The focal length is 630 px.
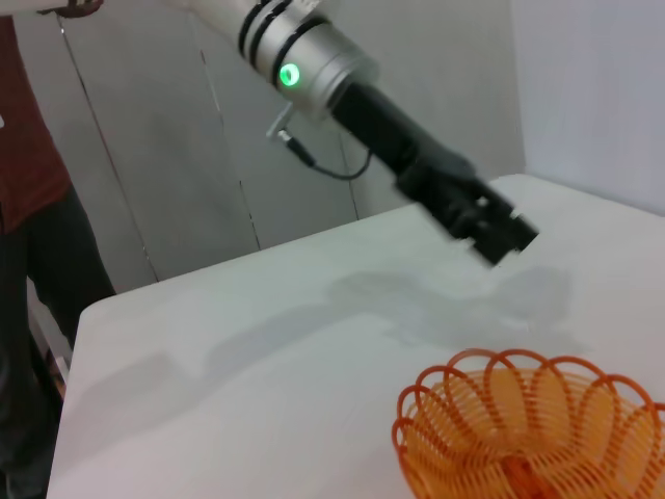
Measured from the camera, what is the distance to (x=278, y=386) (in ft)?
1.69

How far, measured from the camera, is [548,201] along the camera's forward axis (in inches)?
31.07

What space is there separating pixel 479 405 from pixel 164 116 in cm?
188.3

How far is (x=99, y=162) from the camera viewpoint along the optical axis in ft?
6.96

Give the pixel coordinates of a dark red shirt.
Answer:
(26, 156)

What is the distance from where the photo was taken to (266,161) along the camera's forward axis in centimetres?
212.0

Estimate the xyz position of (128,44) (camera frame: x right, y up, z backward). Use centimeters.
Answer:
(-65.3, 64.1, -196.4)

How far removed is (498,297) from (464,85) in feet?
3.36

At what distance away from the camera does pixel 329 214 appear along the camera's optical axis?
7.157 feet

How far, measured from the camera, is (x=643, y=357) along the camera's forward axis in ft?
1.52

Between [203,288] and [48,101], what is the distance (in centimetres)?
159.8

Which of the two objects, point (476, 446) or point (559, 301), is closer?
point (476, 446)

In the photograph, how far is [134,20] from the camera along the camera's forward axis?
1936 millimetres

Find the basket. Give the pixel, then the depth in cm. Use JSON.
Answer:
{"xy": [530, 426], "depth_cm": 36.7}

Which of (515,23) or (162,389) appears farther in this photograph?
(515,23)

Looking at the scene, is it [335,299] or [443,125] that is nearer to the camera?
[335,299]

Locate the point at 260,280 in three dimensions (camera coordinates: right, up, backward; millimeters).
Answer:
(-91, -33, -724)

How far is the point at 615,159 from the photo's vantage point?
0.72 meters

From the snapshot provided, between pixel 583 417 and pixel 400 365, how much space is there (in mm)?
180
